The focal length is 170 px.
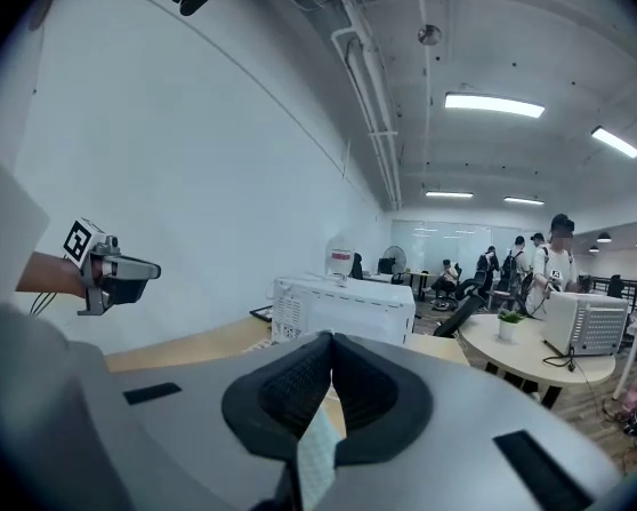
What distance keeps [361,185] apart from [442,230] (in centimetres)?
313.3

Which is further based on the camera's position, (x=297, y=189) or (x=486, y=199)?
(x=486, y=199)

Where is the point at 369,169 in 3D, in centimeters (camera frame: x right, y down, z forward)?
(105.5, -180.9, 329.1)

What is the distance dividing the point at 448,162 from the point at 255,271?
5.095 meters

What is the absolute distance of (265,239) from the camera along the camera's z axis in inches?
43.46

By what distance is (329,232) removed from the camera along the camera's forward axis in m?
1.935

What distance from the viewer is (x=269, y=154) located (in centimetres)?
103.0

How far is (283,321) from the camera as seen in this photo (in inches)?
22.64

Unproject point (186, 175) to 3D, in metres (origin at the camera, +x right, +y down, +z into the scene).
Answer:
(-0.588, -0.344, 0.623)

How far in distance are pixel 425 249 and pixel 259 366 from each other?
5408 millimetres

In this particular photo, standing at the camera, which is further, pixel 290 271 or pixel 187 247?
pixel 290 271

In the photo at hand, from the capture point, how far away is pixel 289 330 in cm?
56.6

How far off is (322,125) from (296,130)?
53.6 cm

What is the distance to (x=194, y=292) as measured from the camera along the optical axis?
71.5 cm

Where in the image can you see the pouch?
[317,458]

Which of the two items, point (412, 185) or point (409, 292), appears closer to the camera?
point (409, 292)

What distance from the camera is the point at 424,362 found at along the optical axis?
6.3 cm

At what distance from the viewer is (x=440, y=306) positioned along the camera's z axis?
3540mm
